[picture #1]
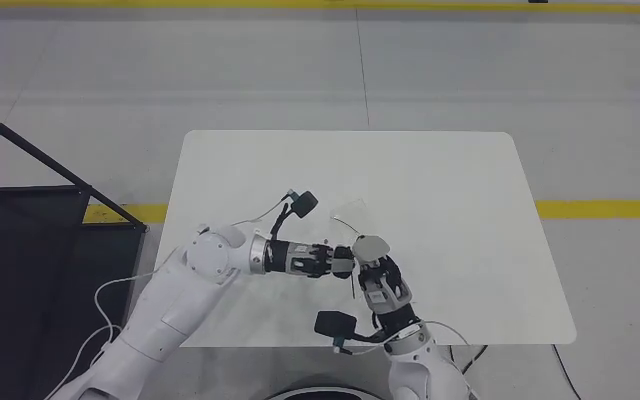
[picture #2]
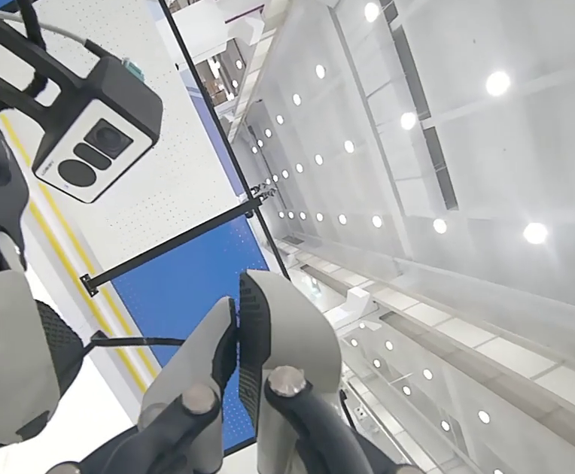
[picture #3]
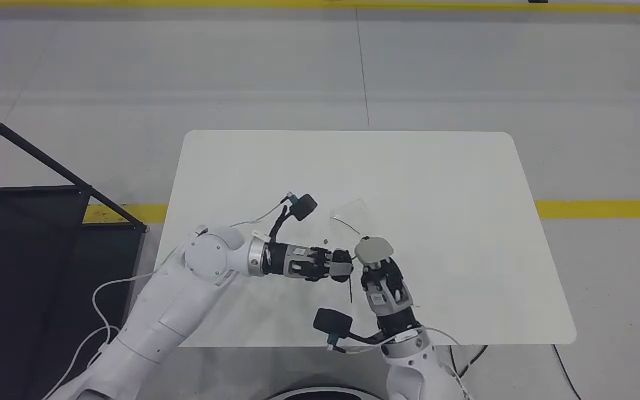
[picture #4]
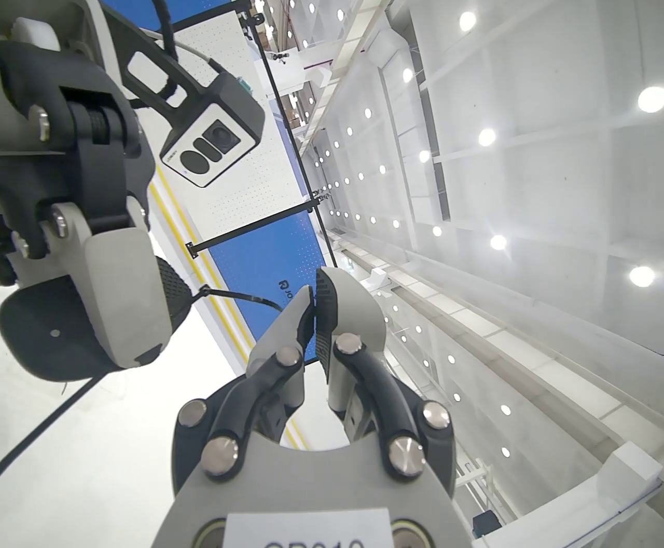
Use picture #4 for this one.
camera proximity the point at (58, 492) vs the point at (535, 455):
the point at (58, 492)
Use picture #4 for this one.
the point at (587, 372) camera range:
3.14 m
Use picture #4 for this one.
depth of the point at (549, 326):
3.52 m
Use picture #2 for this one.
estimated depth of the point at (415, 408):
6.69 m
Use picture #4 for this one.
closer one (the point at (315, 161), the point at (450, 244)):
the point at (450, 244)
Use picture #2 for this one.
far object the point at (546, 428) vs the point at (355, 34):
the point at (355, 34)
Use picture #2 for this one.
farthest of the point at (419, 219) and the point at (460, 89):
the point at (419, 219)
